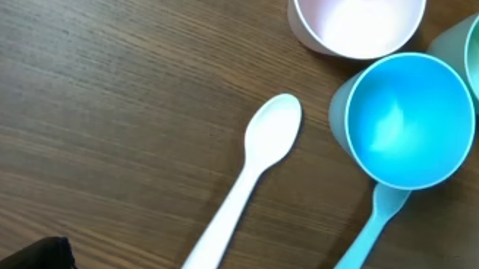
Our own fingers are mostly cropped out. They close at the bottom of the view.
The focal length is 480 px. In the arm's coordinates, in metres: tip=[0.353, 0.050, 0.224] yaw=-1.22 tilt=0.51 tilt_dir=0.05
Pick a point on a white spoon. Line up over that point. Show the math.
White spoon: pixel (271, 130)
Spot straight below the gripper: (246, 152)
Offset right in the picture ≈ 0.017 m
Offset up in the picture ≈ 0.015 m
Picture right, in the arm's axes = (cos(yaw), sin(yaw)) = (cos(-1.22), sin(-1.22)) = (0.344, -0.939)
Picture up, in the arm's axes = (-sin(yaw), cos(yaw)) = (0.939, 0.344)
Move = offset right * picture right + offset up * picture up = 0.017 * (0.344, -0.939) + 0.015 * (0.939, 0.344) = (0.020, -0.011) m
Target = tip + move = (0.353, 0.050) + (0.020, -0.011) = (0.373, 0.039) m
Length of the move = sqrt(0.020^2 + (-0.011)^2) = 0.023 m
Lined up already (within 0.02 m)? 0.023 >= 0.02, so no
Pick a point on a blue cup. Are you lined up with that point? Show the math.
Blue cup: pixel (402, 113)
Spot straight below the gripper: (246, 152)
Offset right in the picture ≈ 0.109 m
Offset up in the picture ≈ 0.027 m
Picture right, in the arm's axes = (cos(yaw), sin(yaw)) = (cos(-1.22), sin(-1.22)) = (0.344, -0.939)
Picture up, in the arm's axes = (-sin(yaw), cos(yaw)) = (0.939, 0.344)
Move = offset right * picture right + offset up * picture up = 0.109 * (0.344, -0.939) + 0.027 * (0.939, 0.344) = (0.063, -0.093) m
Target = tip + move = (0.353, 0.050) + (0.063, -0.093) = (0.416, -0.043) m
Length of the move = sqrt(0.063^2 + (-0.093)^2) = 0.112 m
Lined up (within 0.02 m)? 0.112 >= 0.02, so no
